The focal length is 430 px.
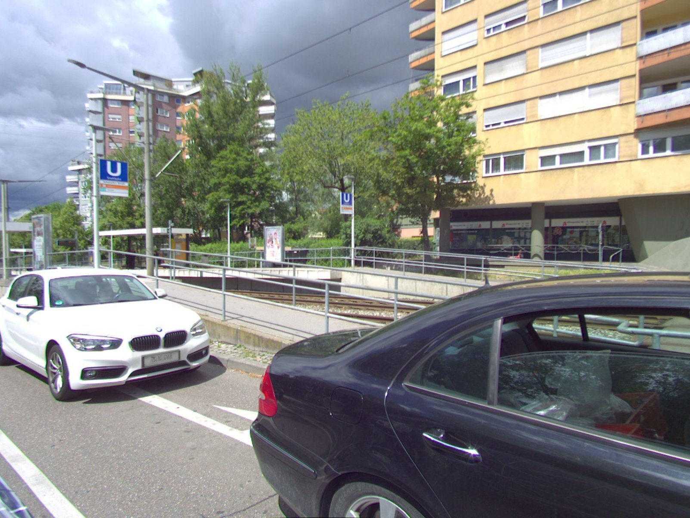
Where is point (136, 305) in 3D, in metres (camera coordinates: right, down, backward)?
(-2.68, 0.58, -5.39)

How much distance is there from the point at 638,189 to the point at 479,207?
9064mm

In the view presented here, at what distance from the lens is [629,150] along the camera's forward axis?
22.1 metres

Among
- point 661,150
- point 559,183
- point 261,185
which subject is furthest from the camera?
point 261,185

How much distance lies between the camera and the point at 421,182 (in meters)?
24.0

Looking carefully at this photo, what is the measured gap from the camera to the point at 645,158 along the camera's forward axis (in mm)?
21613

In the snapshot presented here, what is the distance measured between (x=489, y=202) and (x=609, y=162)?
641cm

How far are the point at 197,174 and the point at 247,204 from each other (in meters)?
8.54

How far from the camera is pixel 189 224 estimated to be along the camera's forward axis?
173 ft

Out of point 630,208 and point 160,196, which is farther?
point 160,196

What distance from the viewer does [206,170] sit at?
5652 cm

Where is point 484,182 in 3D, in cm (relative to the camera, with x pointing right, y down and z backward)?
(854, -457, -2703)

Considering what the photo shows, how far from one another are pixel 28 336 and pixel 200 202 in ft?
170

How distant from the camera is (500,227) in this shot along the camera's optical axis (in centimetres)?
2991

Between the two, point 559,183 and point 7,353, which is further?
point 559,183

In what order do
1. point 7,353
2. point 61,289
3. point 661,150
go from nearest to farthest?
point 7,353
point 61,289
point 661,150

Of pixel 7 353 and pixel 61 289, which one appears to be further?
pixel 61 289

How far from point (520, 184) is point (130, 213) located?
4812cm

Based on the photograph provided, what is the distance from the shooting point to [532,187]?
989 inches

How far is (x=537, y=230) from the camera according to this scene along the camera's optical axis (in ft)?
84.9

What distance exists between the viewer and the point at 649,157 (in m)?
21.5

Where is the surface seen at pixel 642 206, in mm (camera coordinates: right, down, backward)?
(15193, -2624, -22818)

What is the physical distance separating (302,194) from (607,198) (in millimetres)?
46418
